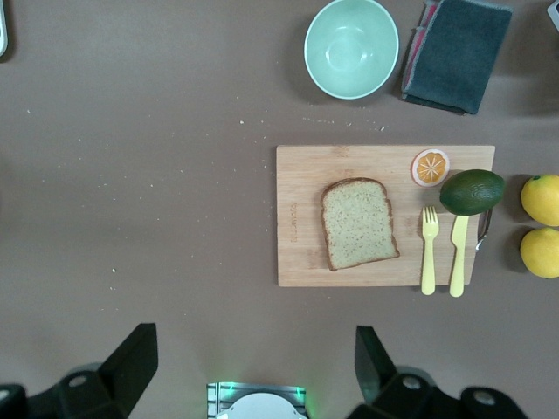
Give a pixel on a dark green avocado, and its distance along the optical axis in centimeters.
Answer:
(472, 192), 46.3 centimeters

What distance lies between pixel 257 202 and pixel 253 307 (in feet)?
0.65

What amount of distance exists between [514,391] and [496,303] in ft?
0.70

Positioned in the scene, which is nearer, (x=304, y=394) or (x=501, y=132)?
(x=501, y=132)

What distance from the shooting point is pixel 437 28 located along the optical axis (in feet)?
1.49

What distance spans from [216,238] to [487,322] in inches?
20.27

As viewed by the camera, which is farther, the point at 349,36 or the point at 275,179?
the point at 275,179

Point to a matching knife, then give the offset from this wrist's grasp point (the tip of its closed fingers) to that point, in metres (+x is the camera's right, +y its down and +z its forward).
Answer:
[458,252], offset (0.301, 0.009, 0.387)

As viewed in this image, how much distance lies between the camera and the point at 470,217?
535 millimetres

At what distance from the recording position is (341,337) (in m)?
0.63

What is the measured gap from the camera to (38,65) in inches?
19.17

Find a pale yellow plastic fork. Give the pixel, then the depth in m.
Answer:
[429,249], 0.548 m

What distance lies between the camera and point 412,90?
18.41 inches

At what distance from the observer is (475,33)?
0.46 metres

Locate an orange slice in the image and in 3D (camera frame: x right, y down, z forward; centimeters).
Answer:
(431, 166), at (22.5, -6.7, 50.7)

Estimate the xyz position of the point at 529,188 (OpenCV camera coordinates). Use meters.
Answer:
(0.376, -0.033, 0.507)

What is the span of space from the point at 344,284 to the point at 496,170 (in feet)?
0.99

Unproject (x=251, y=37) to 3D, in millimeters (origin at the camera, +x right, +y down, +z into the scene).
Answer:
(-43, -245, 473)

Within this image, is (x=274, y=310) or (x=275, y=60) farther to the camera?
(x=274, y=310)

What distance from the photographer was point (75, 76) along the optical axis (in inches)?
19.31

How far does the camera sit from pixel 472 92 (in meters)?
0.47
